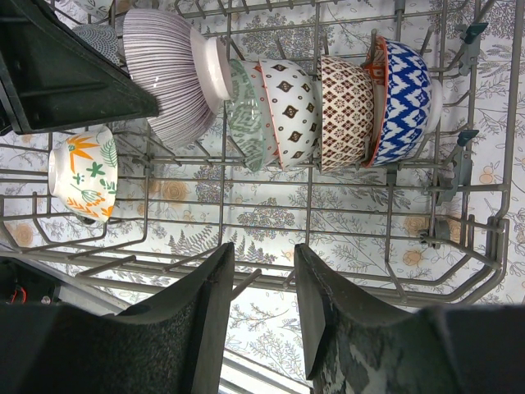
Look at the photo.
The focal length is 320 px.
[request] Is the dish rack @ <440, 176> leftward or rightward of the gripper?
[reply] right
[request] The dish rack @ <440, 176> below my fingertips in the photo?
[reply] no
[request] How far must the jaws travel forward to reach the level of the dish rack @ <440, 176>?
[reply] 164 millimeters
